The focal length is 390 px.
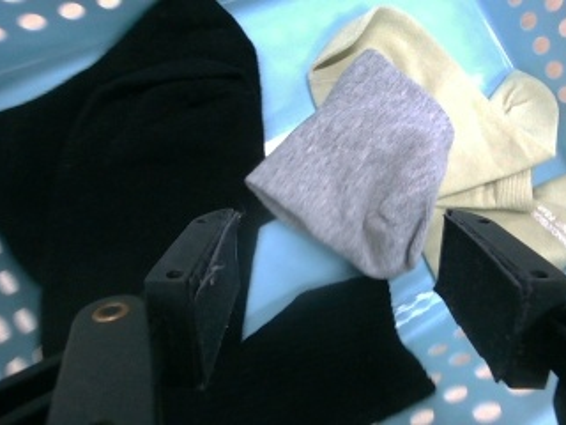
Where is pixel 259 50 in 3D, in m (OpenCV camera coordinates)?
(-0.011, -0.080, 0.190)

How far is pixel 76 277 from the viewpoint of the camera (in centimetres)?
14.9

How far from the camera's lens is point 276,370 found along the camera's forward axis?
160mm

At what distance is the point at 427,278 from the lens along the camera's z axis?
0.189 metres

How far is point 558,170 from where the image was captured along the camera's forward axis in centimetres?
20.8

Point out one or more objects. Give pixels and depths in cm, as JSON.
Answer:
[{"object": "black sock", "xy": [131, 167], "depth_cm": 15.8}, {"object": "pale yellow-green sock", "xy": [501, 151], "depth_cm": 18.7}, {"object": "grey sock", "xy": [356, 177], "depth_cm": 16.0}]

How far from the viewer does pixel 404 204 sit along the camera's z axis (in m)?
0.157

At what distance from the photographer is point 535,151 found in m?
0.184

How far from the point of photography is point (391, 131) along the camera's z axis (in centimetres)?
15.7

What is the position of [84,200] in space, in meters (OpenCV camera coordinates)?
(-0.077, -0.004, 0.152)

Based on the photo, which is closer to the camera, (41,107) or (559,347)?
(559,347)

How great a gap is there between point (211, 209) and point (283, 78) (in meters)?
0.076

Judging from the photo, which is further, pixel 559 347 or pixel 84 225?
pixel 84 225

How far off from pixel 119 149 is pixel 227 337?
8.9cm

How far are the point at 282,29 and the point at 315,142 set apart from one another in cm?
7.1

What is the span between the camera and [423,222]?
16.1 centimetres

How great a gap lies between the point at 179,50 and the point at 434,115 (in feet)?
0.369

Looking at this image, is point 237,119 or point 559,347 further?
point 237,119
